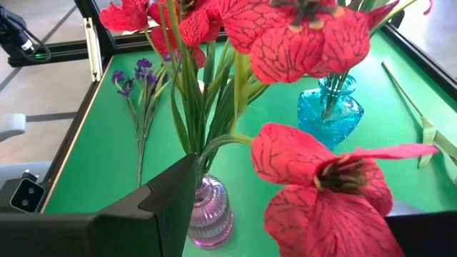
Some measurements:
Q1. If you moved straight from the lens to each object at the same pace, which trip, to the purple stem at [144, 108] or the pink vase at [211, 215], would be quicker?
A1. the pink vase

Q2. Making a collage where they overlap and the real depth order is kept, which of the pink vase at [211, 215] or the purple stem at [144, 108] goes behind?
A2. the purple stem

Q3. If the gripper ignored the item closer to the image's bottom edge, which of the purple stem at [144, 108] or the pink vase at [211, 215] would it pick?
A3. the purple stem

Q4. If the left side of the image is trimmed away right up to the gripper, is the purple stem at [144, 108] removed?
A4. yes

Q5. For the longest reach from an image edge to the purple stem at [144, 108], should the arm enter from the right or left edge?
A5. right

